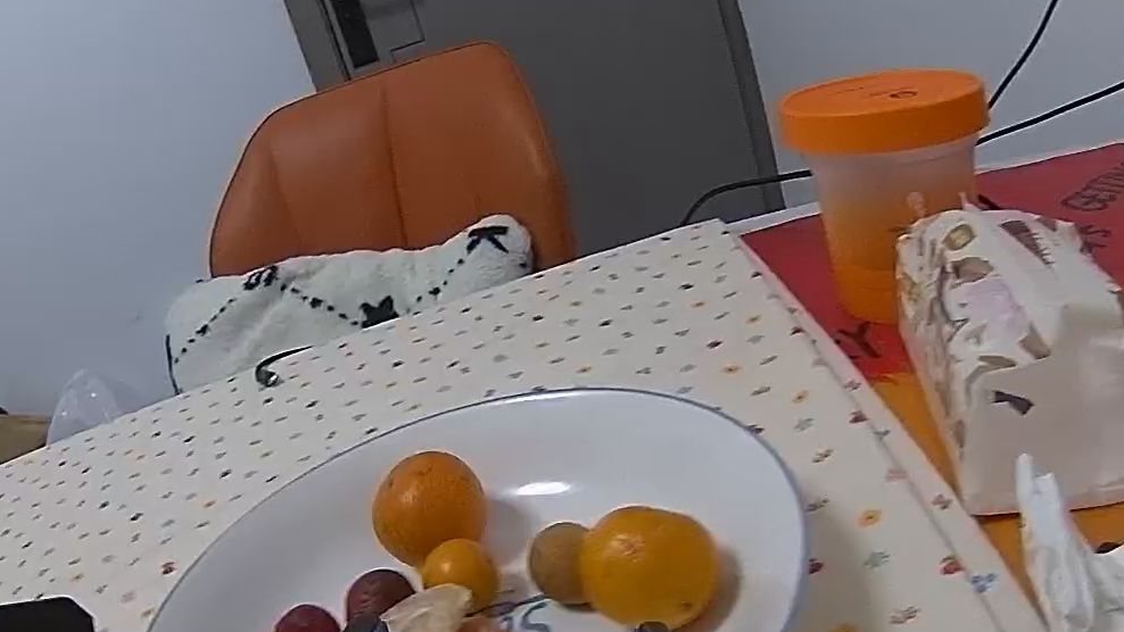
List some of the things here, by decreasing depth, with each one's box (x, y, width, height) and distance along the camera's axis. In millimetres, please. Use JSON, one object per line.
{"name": "orange leather chair", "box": [209, 43, 367, 233], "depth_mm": 966}
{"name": "plastic container orange lid", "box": [779, 69, 210, 86], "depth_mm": 314}
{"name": "orange fruit", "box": [372, 451, 114, 115], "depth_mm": 283}
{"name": "orange fruit", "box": [420, 539, 79, 73], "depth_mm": 266}
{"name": "red grape", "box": [345, 568, 70, 53], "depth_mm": 261}
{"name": "orange fruit", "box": [580, 506, 140, 124], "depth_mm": 223}

